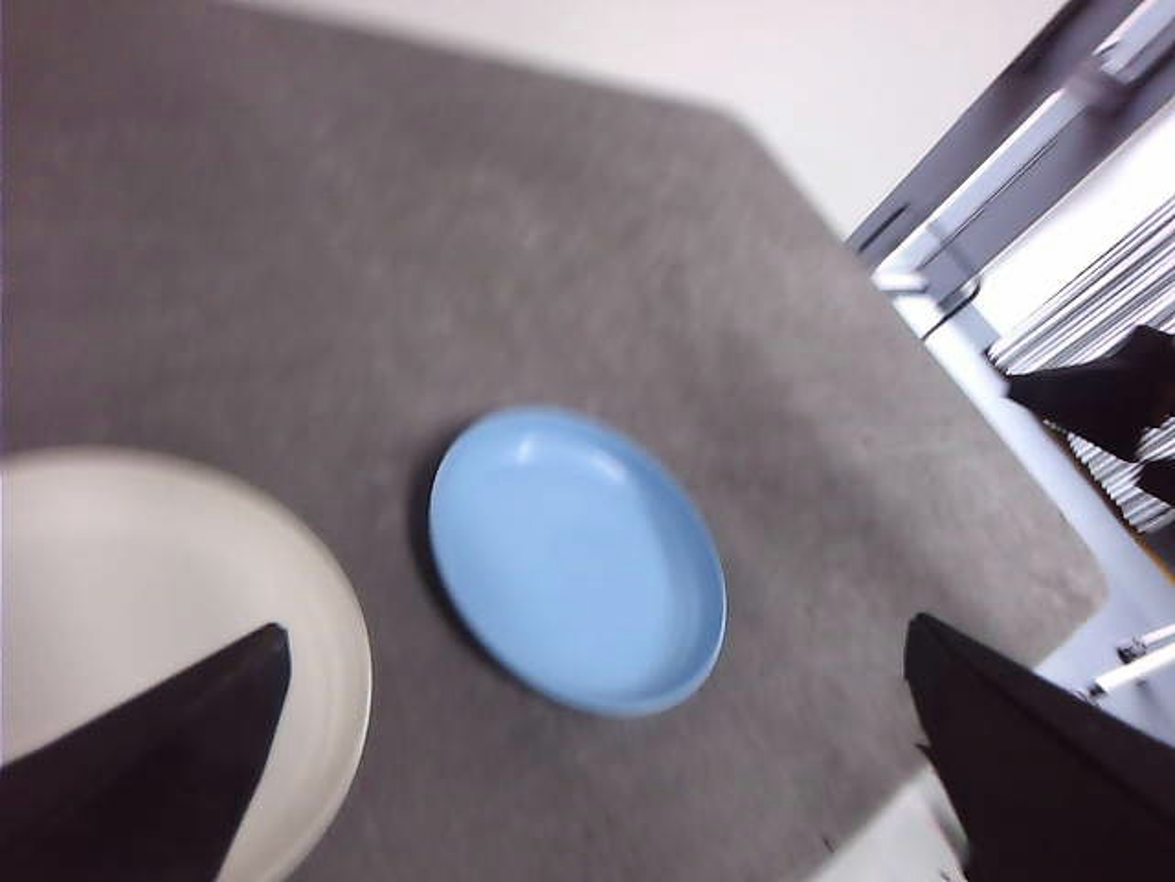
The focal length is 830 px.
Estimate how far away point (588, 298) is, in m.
0.696
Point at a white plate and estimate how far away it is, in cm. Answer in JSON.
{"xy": [131, 627], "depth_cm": 35.8}
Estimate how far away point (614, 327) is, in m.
0.692
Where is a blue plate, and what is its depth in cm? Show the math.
Position in the image: (579, 557)
Edges: (454, 439), (700, 685)
Size in pixels = √((700 − 454)² + (685 − 439)²) = 348 px
True size ≈ 19.9 cm
Depth = focal length × true size ÷ size in pixels = 830 × 19.9 ÷ 348 = 47.5 cm
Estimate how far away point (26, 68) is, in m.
0.506
